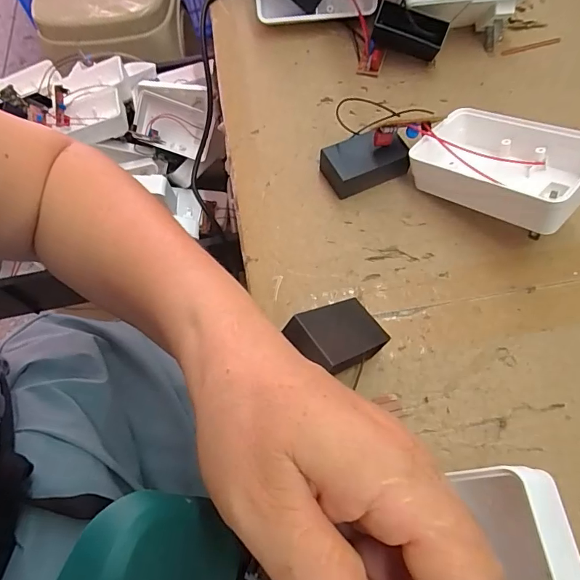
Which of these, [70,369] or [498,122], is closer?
[498,122]

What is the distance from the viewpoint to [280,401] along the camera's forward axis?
0.13 metres

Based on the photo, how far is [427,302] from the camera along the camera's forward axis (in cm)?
23.3

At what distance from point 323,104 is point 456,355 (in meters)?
0.19

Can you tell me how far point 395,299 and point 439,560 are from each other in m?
0.14

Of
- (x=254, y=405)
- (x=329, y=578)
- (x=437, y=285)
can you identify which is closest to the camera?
(x=329, y=578)

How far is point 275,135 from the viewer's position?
0.29 metres

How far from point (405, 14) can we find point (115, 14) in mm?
801

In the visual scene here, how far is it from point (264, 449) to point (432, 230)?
0.18m

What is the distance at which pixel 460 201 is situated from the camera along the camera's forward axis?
0.791 feet

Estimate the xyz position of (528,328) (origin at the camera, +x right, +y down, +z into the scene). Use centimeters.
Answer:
(12.5, 2.0, 22.5)

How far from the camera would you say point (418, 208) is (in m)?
0.26

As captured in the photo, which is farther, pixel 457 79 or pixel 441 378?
pixel 457 79

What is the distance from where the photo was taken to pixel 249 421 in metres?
0.13

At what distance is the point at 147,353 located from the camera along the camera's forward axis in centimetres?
39.3

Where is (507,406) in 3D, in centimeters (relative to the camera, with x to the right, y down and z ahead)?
(10.6, 5.7, 20.8)

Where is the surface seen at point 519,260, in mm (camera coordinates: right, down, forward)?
(129, -17, 242)

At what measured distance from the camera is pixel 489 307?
0.23m

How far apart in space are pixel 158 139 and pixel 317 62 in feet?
0.86

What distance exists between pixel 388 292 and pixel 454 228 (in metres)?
0.06

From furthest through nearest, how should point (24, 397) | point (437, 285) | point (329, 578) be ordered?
1. point (24, 397)
2. point (437, 285)
3. point (329, 578)

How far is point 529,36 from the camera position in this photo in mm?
325

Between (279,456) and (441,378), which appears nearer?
(279,456)
